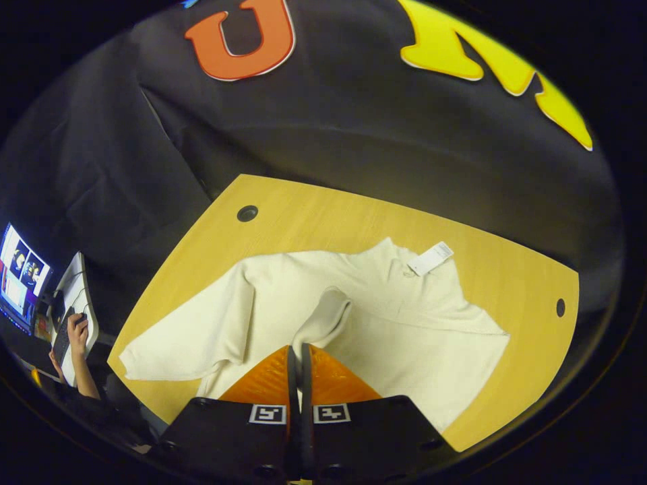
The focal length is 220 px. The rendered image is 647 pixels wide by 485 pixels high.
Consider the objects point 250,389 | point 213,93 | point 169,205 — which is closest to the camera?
point 250,389

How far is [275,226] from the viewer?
479 mm

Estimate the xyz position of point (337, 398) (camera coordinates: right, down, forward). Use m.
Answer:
(0.009, 0.079, 0.073)

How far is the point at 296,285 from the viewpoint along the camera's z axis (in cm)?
37.5

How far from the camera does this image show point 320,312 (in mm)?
170

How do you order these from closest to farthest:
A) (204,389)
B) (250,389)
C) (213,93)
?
(250,389)
(204,389)
(213,93)

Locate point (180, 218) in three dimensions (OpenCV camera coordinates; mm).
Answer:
(-612, -123, 784)

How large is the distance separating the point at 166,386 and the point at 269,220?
497mm

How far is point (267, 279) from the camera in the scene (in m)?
0.385

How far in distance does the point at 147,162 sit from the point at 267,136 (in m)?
0.503

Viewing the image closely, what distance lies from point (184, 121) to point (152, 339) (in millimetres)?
734

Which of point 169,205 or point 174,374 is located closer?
point 174,374

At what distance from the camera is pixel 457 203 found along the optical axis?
39.4 centimetres

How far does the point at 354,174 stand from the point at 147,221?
2.800 ft

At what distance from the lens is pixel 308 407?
0.065m

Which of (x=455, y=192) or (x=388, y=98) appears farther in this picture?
(x=455, y=192)

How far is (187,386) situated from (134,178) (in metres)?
0.790

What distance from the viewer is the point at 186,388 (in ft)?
0.850

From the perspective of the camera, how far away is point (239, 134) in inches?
19.03

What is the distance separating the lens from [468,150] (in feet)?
0.932

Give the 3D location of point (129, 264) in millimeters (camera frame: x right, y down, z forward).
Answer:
(-974, 121, 762)

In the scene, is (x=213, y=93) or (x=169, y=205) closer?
(x=213, y=93)

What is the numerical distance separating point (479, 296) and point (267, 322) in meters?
0.396
